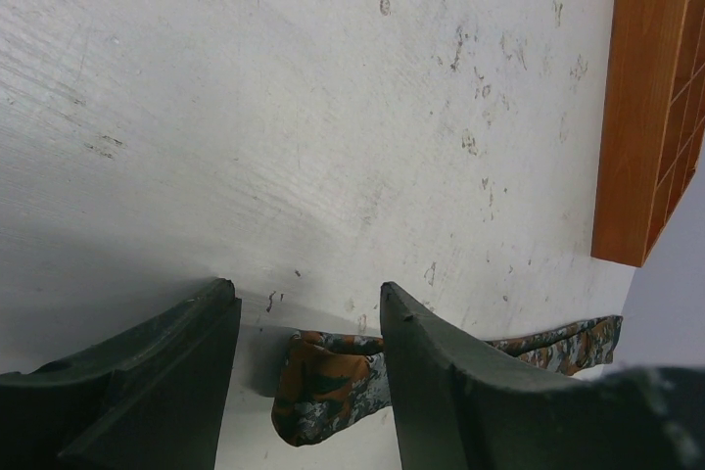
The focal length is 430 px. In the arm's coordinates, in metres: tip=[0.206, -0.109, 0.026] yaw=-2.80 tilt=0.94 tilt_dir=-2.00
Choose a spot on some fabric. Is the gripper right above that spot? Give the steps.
Fabric: pixel (332, 392)
Where the gripper would land: (268, 273)
Gap right in the picture ≈ 0.011 m
Gap up in the picture ≈ -0.045 m
Picture right, in the arm's axes = (cos(yaw), sin(yaw)) = (cos(-2.80), sin(-2.80)) = (-0.942, -0.335)
Picture up, in the arm's axes = (-sin(yaw), cos(yaw)) = (0.335, -0.942)
Move = gap right × picture right + gap up × picture up = 0.011 × (-0.942, -0.335) + (-0.045) × (0.335, -0.942) = (-0.025, 0.039) m
Goal = tip + move = (0.206, -0.109) + (-0.025, 0.039) = (0.181, -0.070) m
Length of the move = √((-0.025)² + 0.039²) = 0.046 m
Lined up (within 0.02 m)? 0.046 ≥ 0.02, so no
